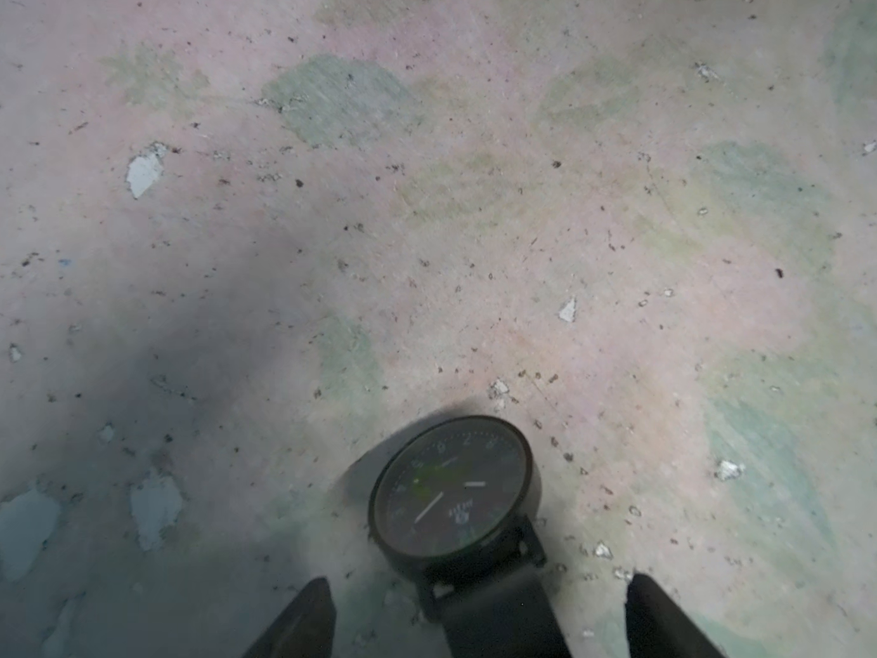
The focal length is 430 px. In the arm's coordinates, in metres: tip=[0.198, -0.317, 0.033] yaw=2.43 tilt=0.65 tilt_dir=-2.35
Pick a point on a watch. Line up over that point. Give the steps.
Watch: pixel (453, 490)
Spot straight below the gripper: (479, 582)
Offset right in the picture ≈ -0.006 m
Offset up in the picture ≈ 0.020 m
Picture right, in the arm's axes = (cos(yaw), sin(yaw)) = (cos(2.43), sin(2.43)) = (-0.757, 0.653)
Picture up, in the arm's axes = (-sin(yaw), cos(yaw)) = (-0.653, -0.757)
Move = offset right · picture right + offset up · picture up = -0.006 · (-0.757, 0.653) + 0.020 · (-0.653, -0.757) = (-0.009, -0.019) m
Target = tip + move = (0.198, -0.317) + (-0.009, -0.019) = (0.189, -0.336) m
Distance to move = √((-0.009)² + (-0.019)²) = 0.021 m
Lined up to begin with (within 0.02 m)? 0.021 ≥ 0.02, so no
